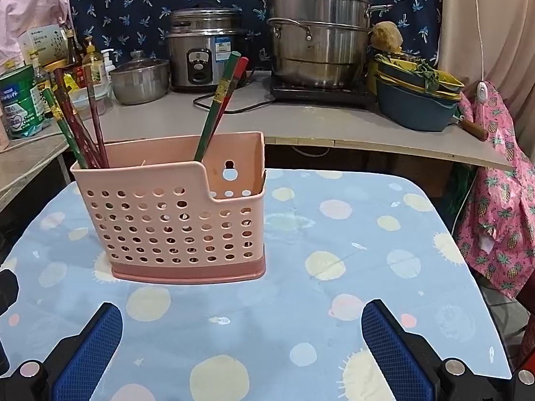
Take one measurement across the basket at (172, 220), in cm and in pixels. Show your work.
Actual size ≈ 16.0 cm
Edges: (166, 137), (176, 283)
Apparent size = √((176 - 166)² + (283 - 137)²) = 146 px
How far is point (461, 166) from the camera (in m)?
0.665
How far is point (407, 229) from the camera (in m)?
0.377
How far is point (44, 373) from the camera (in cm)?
6.2
